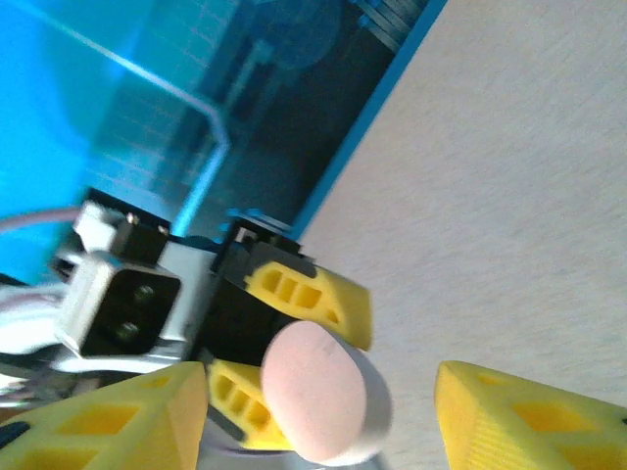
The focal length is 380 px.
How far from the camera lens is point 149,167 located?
69.9 centimetres

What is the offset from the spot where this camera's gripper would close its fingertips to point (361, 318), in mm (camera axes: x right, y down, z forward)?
(19, -1, 70)

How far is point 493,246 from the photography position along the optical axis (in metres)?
0.427

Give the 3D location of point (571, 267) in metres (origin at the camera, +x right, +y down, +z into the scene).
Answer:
(0.239, 0.027, 0.353)

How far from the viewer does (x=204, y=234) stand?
2.592 feet

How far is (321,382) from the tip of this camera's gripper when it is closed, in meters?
0.048

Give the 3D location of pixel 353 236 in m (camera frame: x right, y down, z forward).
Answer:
(0.064, -0.004, 0.644)

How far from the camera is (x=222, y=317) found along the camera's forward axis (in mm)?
204

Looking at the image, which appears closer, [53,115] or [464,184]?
[464,184]

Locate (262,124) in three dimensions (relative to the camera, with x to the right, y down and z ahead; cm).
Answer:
(-10.2, -22.0, 73.7)

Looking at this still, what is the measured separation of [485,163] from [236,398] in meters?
0.429

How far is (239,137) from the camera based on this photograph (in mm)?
732

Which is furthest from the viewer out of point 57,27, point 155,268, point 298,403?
point 57,27

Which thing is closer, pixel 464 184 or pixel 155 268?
pixel 155 268

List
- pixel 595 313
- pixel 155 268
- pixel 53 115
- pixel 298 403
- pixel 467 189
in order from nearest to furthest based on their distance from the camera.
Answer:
1. pixel 298 403
2. pixel 155 268
3. pixel 595 313
4. pixel 467 189
5. pixel 53 115

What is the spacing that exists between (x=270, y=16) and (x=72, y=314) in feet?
2.163

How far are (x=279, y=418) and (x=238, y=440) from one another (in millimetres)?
33

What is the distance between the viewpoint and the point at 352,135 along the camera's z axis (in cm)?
78.4

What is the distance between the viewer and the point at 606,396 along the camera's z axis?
299 millimetres

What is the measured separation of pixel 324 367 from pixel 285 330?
3.0 cm

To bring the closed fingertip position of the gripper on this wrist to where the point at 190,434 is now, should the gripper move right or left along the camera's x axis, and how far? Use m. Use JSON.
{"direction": "left", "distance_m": 0.028}

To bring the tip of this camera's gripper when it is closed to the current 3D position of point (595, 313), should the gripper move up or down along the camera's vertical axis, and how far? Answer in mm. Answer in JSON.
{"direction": "down", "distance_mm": 30}

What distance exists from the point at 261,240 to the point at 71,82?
1.904 feet

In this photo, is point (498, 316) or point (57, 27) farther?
point (57, 27)

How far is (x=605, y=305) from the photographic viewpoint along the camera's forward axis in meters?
0.321

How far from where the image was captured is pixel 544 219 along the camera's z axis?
1.285ft

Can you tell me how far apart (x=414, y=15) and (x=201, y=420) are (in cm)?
84.4
